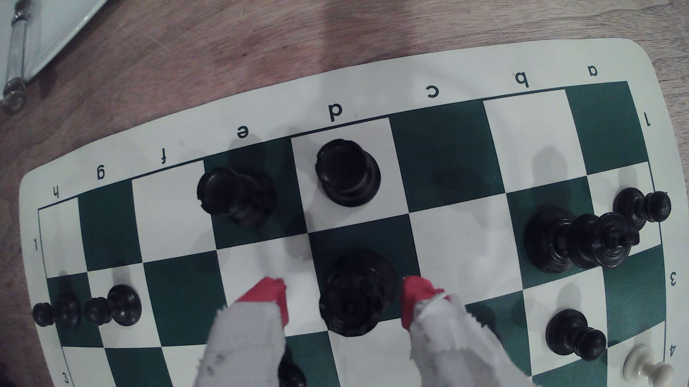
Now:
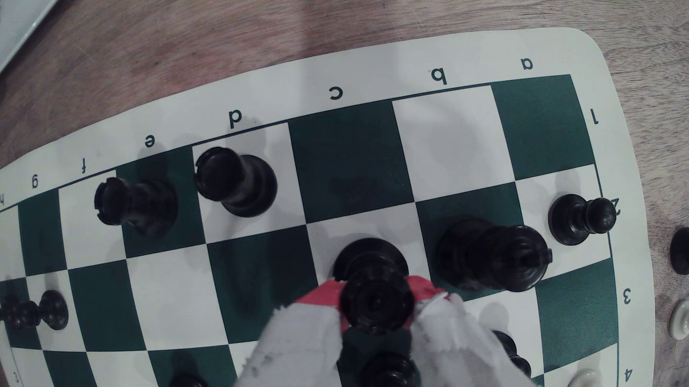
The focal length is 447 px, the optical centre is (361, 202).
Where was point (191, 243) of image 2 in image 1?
[291, 233]
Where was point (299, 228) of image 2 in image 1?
[402, 217]
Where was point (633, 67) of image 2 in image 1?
[675, 75]
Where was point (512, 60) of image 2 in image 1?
[580, 67]
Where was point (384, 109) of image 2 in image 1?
[477, 108]
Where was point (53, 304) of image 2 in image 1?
[125, 299]
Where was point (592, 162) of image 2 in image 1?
[646, 160]
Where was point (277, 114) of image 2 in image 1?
[379, 109]
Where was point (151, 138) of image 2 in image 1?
[244, 128]
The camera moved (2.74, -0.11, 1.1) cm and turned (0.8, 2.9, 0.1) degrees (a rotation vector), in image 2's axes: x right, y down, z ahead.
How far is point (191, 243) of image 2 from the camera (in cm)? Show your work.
In image 1: (291, 233)
Lens distortion: too large to triangulate
Depth by eye ≈ 14.9 cm
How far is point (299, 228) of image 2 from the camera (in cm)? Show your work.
In image 1: (402, 217)
Lens distortion: small
With the camera's turn undone = (402, 217) rotated by (-0.8, -2.9, -0.1) degrees = (379, 223)
Parallax in x = 379 − 299 = 80 px
Pixels from centre = 379 − 361 = 18 px
Depth = (focal length × move right − pixels from centre × move ahead) ÷ parallax = (447 × 2.74 − 18 × 1.1) ÷ 80 = (1224.78 − 19.8) ÷ 80 = 1204.98 ÷ 80 = 15.1 cm
